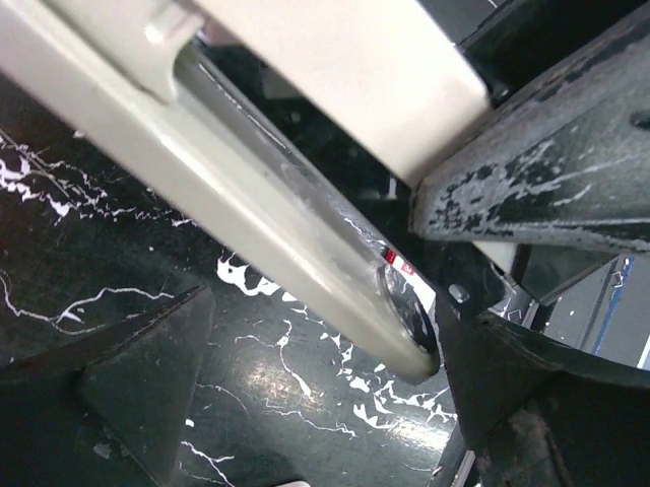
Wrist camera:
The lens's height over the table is 0.220 metres.
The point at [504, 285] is 0.147 metres above the table.
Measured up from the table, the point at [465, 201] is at 0.166 metres.
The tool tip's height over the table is 0.082 metres.
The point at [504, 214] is 0.167 metres above the table.
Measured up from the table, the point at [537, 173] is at 0.172 metres.
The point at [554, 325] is 0.000 metres above the table.
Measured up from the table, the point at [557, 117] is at 0.177 metres.
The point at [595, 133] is 0.178 metres above the table.
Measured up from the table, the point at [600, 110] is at 0.180 metres.
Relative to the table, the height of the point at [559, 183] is 0.173 metres.
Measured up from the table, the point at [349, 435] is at 0.000 metres.
